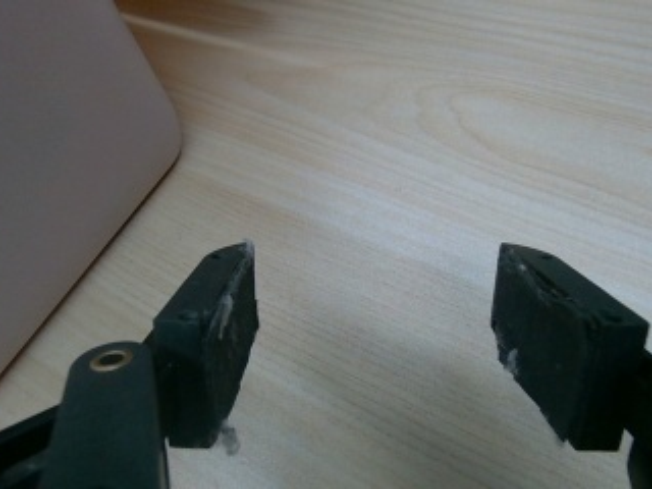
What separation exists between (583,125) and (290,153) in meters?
0.107

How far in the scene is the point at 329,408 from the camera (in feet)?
0.404

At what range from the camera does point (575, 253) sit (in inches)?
5.23

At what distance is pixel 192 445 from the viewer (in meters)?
0.072

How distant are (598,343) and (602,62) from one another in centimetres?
14.8

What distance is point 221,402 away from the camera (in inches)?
2.96

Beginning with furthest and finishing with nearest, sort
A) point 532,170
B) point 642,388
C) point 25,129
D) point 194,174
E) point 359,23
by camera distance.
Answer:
point 359,23
point 194,174
point 532,170
point 25,129
point 642,388

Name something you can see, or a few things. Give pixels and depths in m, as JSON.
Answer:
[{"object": "pink wall", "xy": [7, 153], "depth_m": 0.120}]

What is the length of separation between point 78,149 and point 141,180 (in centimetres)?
2.8

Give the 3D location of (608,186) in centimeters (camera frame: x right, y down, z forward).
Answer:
(9.2, -1.9, 14.2)

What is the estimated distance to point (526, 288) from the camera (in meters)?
0.083

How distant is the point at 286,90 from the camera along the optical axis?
0.187 m

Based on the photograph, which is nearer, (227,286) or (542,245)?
(227,286)

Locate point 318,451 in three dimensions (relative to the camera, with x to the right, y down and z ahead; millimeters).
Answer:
(-2, 55, 118)

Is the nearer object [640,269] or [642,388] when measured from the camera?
[642,388]

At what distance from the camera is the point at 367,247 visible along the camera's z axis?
0.145 metres

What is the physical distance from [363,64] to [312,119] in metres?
0.036

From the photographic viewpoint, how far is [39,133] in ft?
0.410
